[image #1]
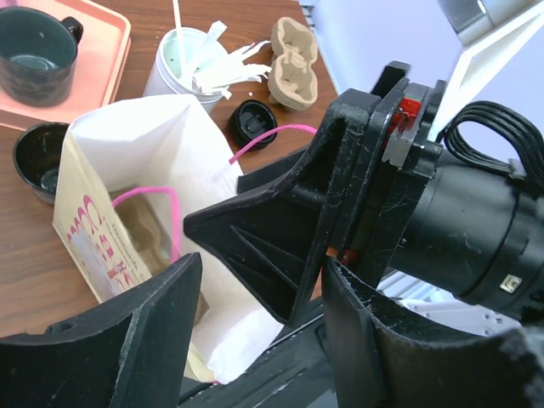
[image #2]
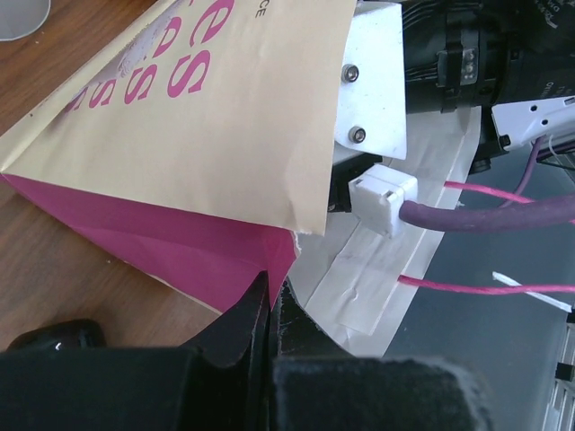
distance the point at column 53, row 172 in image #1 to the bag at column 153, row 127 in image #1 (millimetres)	251
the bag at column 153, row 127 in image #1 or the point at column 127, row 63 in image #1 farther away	point at column 127, row 63 in image #1
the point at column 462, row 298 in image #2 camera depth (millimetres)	536
